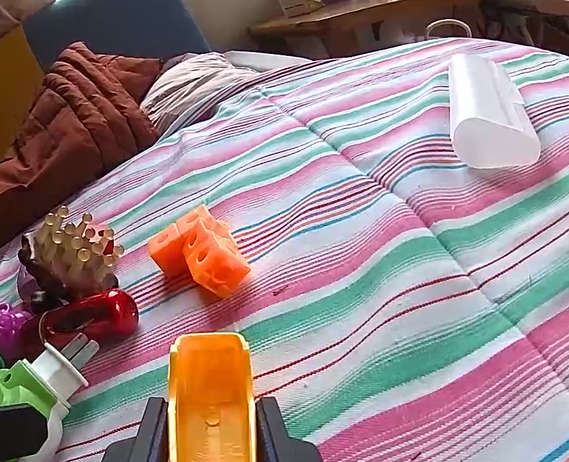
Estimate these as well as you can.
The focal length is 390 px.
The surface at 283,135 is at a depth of 32 centimeters.
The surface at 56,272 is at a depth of 18 centimeters.
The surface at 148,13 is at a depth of 81 centimeters.
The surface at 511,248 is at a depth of 15 centimeters.
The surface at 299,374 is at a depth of 13 centimeters.
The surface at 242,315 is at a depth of 16 centimeters.
